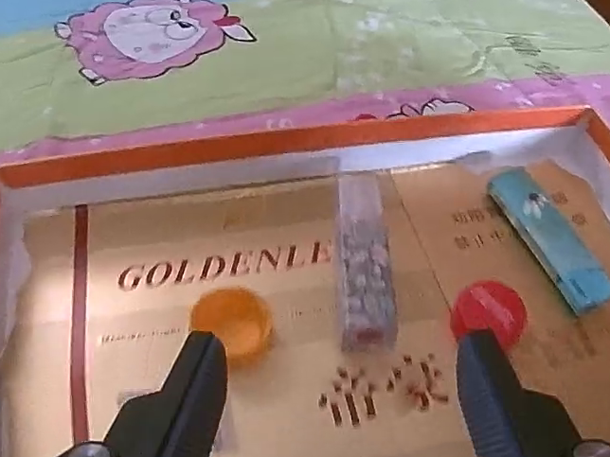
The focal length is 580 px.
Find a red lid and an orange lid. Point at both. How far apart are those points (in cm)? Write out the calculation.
Red lid: pixel (485, 303), depth ≈ 21.8 cm
Orange lid: pixel (238, 316), depth ≈ 20.7 cm
Difference across the image ≈ 9.3 cm
Depth difference = 21.8 - 20.7 = 1.1 cm
Distance = √(difference across the image² + depth difference²) = √(9.3² + 1.1²) = 9.4 cm
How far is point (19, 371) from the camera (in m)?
0.191
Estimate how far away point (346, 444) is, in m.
0.189
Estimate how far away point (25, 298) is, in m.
0.213
